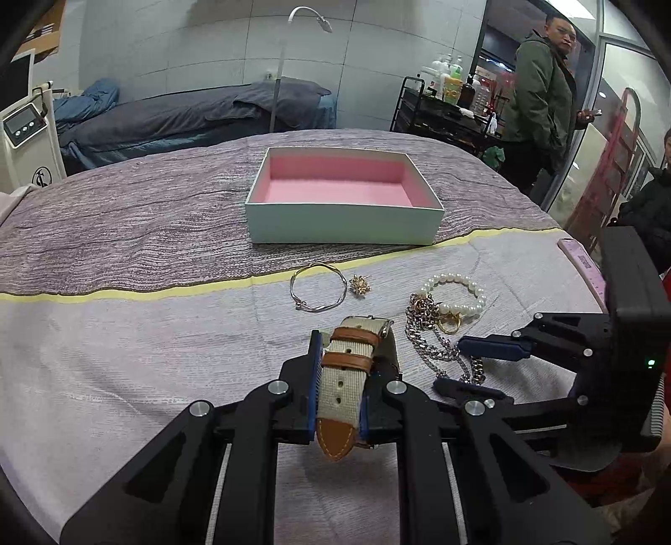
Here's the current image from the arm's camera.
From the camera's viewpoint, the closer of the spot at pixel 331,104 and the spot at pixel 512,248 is the spot at pixel 512,248.
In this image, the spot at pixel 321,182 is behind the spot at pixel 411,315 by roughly 14.5 centimetres.
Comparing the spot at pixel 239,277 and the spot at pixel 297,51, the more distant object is the spot at pixel 297,51.
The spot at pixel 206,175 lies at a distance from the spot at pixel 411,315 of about 35.7 centimetres.
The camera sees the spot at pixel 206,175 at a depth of 35.1 centimetres.
